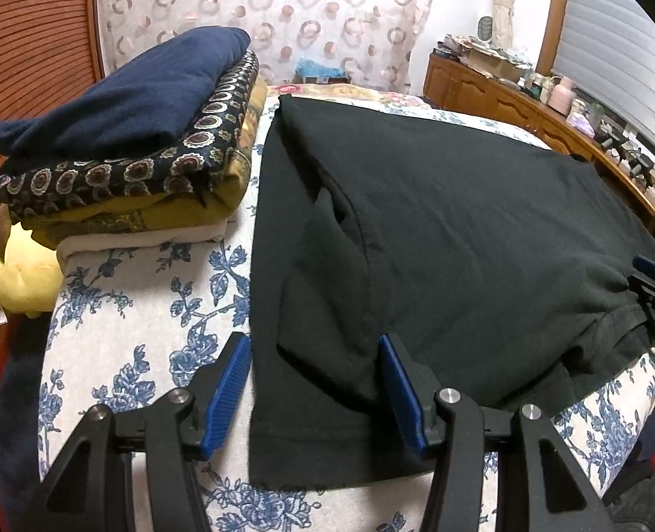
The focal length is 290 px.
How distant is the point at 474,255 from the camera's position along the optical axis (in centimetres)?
17.1

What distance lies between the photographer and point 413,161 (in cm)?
23.5

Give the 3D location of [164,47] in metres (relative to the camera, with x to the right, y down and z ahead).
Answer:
(-0.143, -0.196, 0.174)

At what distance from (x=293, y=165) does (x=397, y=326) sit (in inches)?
5.62

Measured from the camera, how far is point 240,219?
178mm

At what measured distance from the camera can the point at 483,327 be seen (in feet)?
0.448

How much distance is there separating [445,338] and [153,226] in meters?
0.168

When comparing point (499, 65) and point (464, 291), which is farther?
point (499, 65)

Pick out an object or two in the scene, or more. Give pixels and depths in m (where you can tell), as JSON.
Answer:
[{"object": "yellow cushion", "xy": [21, 277]}, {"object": "black garment", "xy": [437, 235], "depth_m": 0.179}]

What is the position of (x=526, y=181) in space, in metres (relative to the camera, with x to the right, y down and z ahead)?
(0.230, -0.096, 0.267)

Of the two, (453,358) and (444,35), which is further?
(444,35)

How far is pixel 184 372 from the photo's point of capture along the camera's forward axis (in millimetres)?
113

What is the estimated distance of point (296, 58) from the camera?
1.612 m

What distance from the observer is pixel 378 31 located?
5.017ft

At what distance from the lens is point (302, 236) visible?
0.164 metres

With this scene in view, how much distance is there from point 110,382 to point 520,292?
0.232 metres

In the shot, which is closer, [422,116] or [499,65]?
[422,116]

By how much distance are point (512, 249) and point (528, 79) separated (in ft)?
6.420
